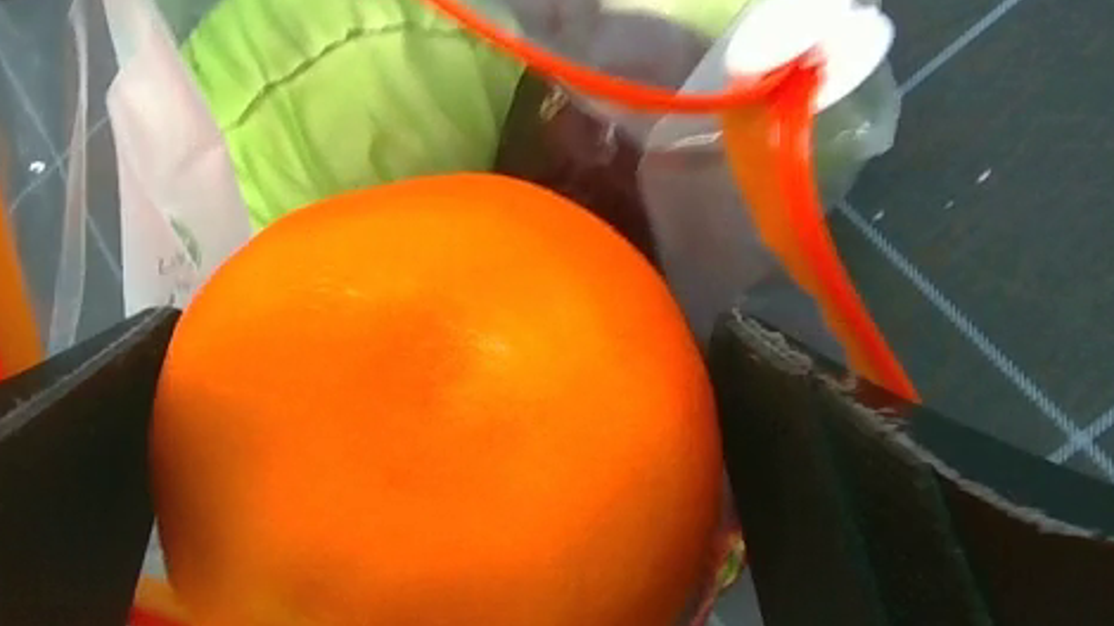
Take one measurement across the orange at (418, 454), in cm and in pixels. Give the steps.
Actual size ~ 7.5 cm
Edge pixels: (185, 310), (685, 619)
Size in pixels = sqrt((685 - 185)**2 + (619 - 310)**2) = 588 px
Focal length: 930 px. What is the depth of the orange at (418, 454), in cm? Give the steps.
Depth = focal length * actual size / size in pixels = 930 * 7.5 / 588 = 11.9 cm
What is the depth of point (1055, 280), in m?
0.26
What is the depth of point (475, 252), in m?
0.12
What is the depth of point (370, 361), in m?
0.11
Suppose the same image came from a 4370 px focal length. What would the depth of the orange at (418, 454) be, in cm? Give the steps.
Depth = focal length * actual size / size in pixels = 4370 * 7.5 / 588 = 55.7 cm
